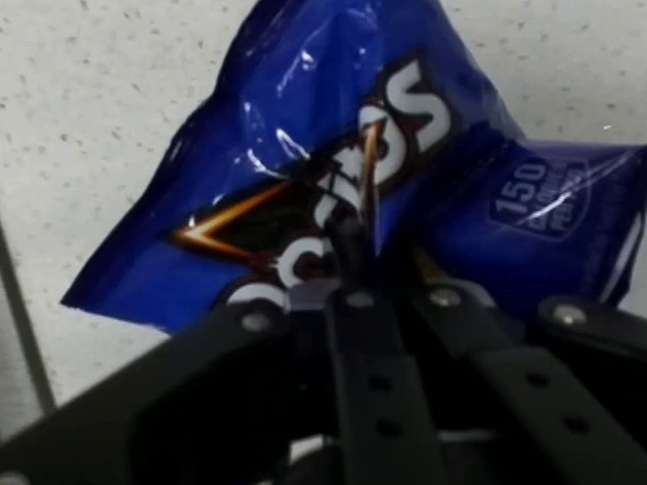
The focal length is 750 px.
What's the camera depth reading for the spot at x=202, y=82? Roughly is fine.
Roughly 0.28 m.
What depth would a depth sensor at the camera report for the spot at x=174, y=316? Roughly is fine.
Roughly 0.16 m.
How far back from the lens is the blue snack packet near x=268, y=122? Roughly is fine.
Roughly 0.15 m.
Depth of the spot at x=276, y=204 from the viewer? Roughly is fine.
Roughly 0.15 m.
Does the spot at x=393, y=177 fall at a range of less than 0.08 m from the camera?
No.
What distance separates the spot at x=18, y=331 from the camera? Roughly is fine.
Roughly 0.32 m.
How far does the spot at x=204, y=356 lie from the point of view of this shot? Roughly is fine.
Roughly 0.11 m.
